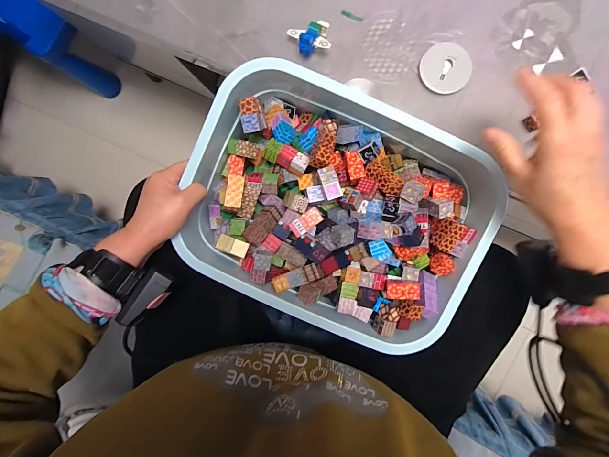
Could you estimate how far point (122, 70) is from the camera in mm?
890

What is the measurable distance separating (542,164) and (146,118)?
109.5cm

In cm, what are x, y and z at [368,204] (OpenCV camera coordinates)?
(8.4, -3.2, 40.7)

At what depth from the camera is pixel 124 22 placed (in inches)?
17.59

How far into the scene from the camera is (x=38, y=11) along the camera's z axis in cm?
70.1

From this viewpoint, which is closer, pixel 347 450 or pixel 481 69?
pixel 347 450

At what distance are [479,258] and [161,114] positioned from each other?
1067mm

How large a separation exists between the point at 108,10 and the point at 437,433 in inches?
26.11

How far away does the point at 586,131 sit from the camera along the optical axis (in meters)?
0.277

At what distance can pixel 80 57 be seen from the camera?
76.2 cm

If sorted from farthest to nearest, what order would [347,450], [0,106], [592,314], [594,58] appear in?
1. [0,106]
2. [594,58]
3. [592,314]
4. [347,450]

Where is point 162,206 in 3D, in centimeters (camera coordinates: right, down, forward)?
(-16.2, -2.5, 35.5)

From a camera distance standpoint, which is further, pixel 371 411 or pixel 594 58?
pixel 594 58

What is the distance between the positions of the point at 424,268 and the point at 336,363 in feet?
0.627

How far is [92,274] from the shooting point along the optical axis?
0.330 meters

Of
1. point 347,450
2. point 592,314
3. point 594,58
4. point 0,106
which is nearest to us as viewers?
point 347,450

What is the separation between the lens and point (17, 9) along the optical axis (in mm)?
665

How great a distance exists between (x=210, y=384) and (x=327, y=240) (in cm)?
20.6

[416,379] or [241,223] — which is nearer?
[241,223]

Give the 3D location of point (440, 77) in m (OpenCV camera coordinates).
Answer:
(0.182, -0.202, 0.415)

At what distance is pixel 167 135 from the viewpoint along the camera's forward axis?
110.5 centimetres

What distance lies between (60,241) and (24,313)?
0.327m

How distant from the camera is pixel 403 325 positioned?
0.423 meters
